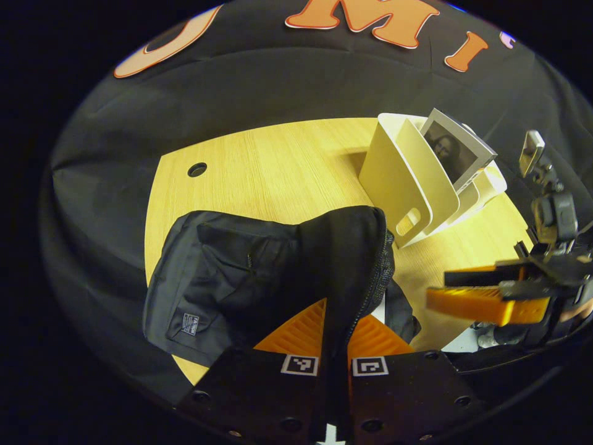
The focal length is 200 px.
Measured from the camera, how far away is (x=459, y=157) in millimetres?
268

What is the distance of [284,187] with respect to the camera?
448 millimetres

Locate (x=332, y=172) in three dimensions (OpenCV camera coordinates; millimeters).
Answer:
(87, -142, 475)

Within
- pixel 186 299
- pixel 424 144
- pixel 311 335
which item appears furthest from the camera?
pixel 424 144

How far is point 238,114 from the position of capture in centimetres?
47.3

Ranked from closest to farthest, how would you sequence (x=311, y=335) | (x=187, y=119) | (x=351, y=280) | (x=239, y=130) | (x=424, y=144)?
(x=311, y=335) → (x=351, y=280) → (x=424, y=144) → (x=187, y=119) → (x=239, y=130)

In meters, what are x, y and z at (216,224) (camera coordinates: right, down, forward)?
(-0.131, 0.003, 0.303)

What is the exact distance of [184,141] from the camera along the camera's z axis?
49.5 centimetres

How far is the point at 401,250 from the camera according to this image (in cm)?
36.9

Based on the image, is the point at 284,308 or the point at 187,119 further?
the point at 187,119

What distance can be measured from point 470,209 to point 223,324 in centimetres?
56.2

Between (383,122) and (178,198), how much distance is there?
508 millimetres

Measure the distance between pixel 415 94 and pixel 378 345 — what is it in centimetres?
83.4

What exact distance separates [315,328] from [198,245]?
26.7cm

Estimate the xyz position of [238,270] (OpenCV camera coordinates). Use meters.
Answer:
(-0.092, 0.082, 0.291)

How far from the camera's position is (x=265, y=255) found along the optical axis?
0.964ft

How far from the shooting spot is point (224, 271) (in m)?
0.29

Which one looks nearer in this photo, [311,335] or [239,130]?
[311,335]

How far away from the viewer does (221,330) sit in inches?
9.48

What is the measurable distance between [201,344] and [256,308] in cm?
11.4

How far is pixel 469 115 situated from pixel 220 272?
4.112 ft

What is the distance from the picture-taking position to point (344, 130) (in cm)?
57.8

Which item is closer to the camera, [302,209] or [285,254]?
[285,254]
